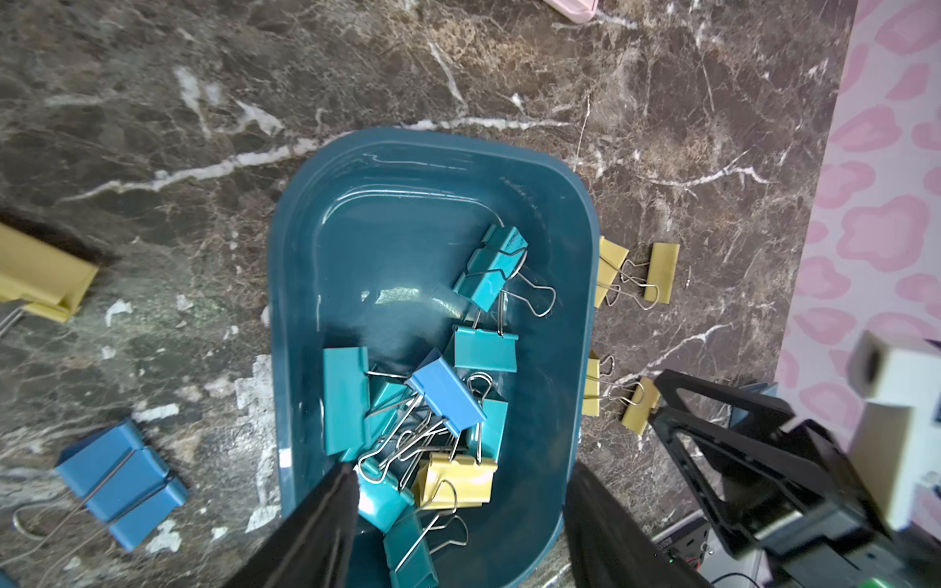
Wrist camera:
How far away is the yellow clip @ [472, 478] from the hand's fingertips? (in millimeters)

147 millimeters.

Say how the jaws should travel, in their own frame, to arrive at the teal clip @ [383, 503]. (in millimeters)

Left: 48 millimeters, down: 118 millimeters and forward: 68 millimeters.

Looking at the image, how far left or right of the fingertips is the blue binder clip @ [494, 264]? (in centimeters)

Right: 2.1 centimeters.

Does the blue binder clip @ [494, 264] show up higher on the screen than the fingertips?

Yep.

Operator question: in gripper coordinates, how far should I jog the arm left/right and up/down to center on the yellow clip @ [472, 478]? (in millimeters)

Right: 9 millimeters and down: 119 millimeters.

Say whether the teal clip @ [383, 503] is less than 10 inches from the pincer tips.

Yep.

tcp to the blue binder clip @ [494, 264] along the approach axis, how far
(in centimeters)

12.5 centimeters.

